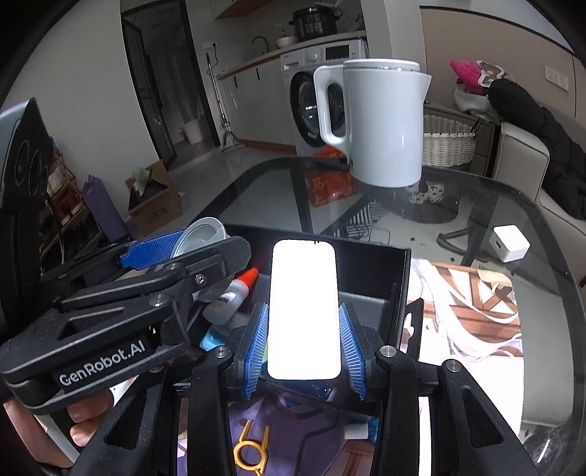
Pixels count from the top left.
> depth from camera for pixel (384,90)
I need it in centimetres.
25.1 cm.
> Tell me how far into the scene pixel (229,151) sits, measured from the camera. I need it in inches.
85.2 in.
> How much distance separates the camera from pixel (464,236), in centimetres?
25.1 cm.
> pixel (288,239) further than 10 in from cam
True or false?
False.
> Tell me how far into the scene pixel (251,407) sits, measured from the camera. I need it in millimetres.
151 mm.
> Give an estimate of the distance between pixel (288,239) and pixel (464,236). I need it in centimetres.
24.1 cm.
